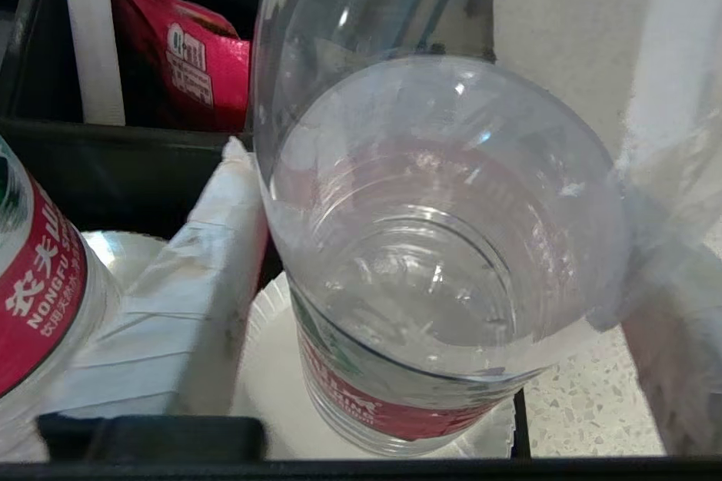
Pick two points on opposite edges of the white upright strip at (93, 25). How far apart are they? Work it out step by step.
Physical size ≈ 1.4 cm
Edge pixels: (71, 29), (112, 23)
Apparent size = √((112 − 71)² + (29 − 23)²) = 41 px
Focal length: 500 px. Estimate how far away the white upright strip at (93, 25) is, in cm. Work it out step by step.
Distance from the camera = focal length × physical size ÷ apparent size = 500 × 1.4 ÷ 41 = 17.1 cm
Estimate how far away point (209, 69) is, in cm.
17.7
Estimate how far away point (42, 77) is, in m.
0.169
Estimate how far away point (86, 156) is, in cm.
15.8
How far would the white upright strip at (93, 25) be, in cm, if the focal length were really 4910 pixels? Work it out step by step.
Distance from the camera = focal length × physical size ÷ apparent size = 4910 × 1.4 ÷ 41 = 167.7 cm
